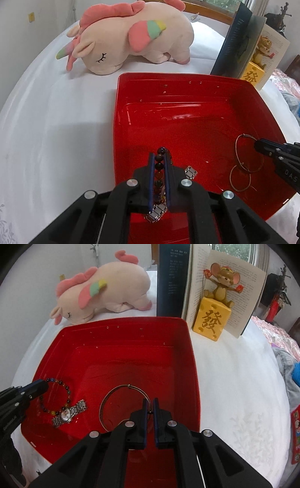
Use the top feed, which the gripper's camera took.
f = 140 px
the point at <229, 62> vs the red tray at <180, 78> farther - the point at <229, 62>
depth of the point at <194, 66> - 342 millimeters
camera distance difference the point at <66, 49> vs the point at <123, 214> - 151 millimeters
